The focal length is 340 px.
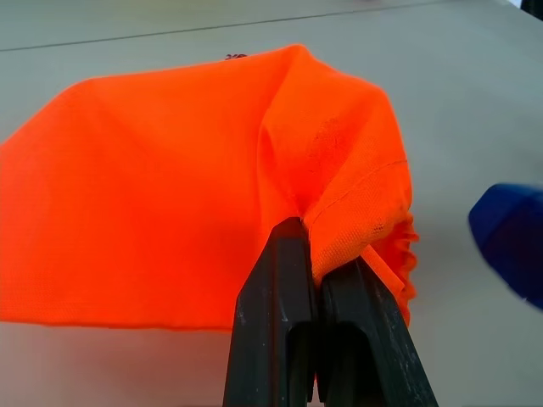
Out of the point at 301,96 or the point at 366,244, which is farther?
the point at 301,96

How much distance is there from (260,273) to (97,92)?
0.119 m

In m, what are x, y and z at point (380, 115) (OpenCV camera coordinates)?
(0.028, -0.023, 0.086)

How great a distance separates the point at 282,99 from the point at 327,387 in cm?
8.6

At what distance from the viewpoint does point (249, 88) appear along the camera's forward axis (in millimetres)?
131

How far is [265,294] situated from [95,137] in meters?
0.110

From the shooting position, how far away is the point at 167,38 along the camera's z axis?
0.262 metres

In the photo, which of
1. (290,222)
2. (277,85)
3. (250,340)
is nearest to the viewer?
(250,340)

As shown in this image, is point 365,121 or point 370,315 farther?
point 365,121

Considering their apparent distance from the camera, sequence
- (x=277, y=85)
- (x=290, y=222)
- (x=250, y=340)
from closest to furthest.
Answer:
(x=250, y=340) → (x=290, y=222) → (x=277, y=85)

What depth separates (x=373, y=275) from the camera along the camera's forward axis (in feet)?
0.217

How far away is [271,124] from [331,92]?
21 millimetres

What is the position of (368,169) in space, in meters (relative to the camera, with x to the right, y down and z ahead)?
(0.021, -0.008, 0.072)

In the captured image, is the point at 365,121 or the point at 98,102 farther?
the point at 98,102

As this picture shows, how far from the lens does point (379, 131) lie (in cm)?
8.1

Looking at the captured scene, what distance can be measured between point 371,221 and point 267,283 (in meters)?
0.024

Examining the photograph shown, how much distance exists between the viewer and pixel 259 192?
11.3cm

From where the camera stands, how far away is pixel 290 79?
0.117m

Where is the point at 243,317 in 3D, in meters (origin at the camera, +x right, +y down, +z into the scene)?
(-0.005, 0.020, 0.061)

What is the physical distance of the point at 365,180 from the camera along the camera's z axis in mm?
71

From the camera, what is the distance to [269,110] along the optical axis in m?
0.114

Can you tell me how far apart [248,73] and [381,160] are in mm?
78

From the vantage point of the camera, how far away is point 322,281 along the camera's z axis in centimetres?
6.6
